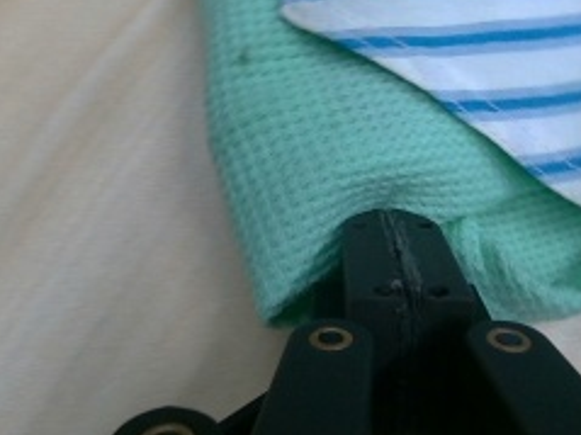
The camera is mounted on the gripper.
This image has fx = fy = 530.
Is the point at (200, 144) nearer to the point the photo was taken from than the point at (239, 64)?
No.

Distance of the point at (395, 93) from the lens? Tell me briefly.
It's about 10.8 centimeters away.

Distance, the point at (71, 236) to the point at (49, 78)? Tell me briefly.
Around 3.8 centimeters, point to point.

The point at (574, 287) nearer to the lens than the point at (49, 78)?
Yes.

Checking: how far is the point at (295, 161) from my camera right now? Tell me briefly.
Roughly 9.2 centimeters.

From the point at (295, 161), how far is the point at (200, 144)? Tell me briefly.
Around 3.6 centimeters.

Could you tell me how far apart the point at (395, 93) and the point at (574, 287) really are? Tell me briefly.
I'd say 5.2 centimeters.

